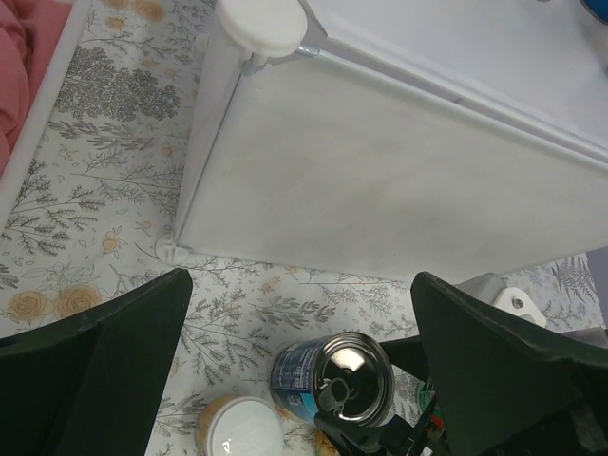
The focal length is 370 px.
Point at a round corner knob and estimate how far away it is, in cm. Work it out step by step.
Location: (261, 24)
Endpoints: (224, 28), (306, 28)
Span in pixels = 306 - 224 = 82 px
Physical span ≈ 3.3 cm
Depth = focal length × physical span / span in pixels = 370 × 3.3 / 82 = 14.9 cm
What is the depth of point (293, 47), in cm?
14.4
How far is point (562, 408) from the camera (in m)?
0.06
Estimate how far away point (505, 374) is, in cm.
7.9
